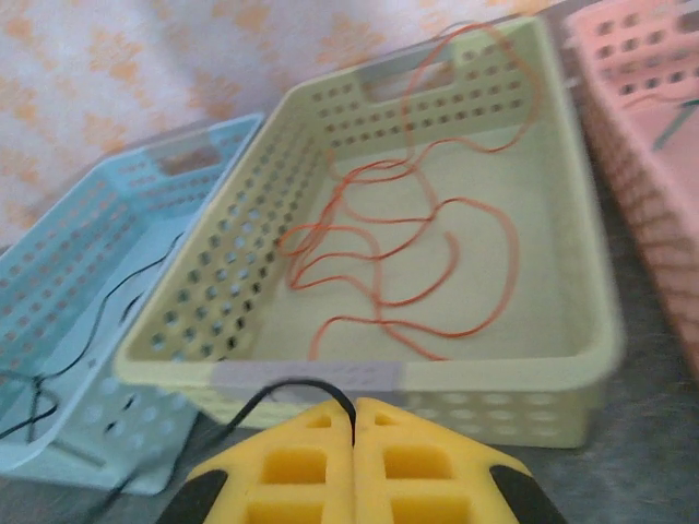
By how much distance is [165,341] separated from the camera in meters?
0.22

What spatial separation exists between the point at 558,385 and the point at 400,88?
0.992ft

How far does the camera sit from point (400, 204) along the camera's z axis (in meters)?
0.34

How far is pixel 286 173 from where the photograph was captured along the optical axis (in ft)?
1.16

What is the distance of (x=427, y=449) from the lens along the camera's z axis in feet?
0.23

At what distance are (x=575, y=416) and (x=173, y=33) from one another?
1.350ft

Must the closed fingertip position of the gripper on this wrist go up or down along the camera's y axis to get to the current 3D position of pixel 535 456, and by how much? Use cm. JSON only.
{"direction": "down", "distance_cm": 5.1}

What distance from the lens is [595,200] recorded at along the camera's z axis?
272 millimetres

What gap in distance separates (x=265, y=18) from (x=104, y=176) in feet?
0.76

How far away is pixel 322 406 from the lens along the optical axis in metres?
0.09

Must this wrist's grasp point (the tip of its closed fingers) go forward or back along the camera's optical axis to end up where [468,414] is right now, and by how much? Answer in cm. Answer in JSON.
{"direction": "forward", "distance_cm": 7.4}

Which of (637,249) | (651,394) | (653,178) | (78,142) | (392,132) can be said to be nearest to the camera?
(653,178)

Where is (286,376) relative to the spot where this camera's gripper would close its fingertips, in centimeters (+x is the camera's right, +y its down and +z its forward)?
(-2.5, 0.8, 6.2)

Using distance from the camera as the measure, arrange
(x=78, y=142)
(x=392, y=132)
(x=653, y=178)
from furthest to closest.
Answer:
(x=78, y=142) → (x=392, y=132) → (x=653, y=178)

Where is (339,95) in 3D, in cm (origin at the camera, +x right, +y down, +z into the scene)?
(-1.3, -14.3, 37.4)

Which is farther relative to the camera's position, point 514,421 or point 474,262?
point 474,262

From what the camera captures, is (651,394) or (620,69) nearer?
(651,394)

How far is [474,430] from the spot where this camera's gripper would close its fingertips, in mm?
106

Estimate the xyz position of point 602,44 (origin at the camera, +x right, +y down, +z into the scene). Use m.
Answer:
(0.171, -0.147, 0.290)

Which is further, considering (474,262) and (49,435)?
(474,262)

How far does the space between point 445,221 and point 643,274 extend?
0.12 meters

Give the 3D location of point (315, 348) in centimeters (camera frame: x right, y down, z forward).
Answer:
(-2.4, 5.6, 26.5)

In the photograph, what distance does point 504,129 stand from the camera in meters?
0.35

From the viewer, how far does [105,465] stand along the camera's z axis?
0.665 ft

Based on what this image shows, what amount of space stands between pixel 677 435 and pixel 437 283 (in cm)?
13.5

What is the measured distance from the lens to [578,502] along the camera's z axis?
0.17m

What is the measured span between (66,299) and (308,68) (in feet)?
0.99
